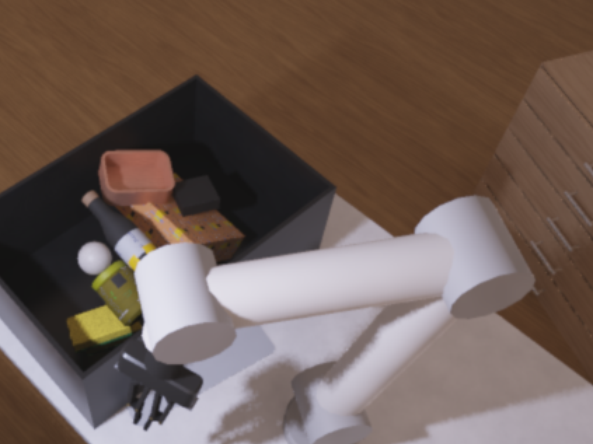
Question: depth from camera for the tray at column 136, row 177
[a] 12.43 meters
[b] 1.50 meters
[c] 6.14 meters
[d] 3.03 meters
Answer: b

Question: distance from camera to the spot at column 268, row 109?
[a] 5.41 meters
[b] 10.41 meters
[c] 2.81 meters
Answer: c

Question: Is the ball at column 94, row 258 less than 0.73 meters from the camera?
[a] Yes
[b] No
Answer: b

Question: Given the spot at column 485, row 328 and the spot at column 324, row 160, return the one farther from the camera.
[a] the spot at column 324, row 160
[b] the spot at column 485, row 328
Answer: a

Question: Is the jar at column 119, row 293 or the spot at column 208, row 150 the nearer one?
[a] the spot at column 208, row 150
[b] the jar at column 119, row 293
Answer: b

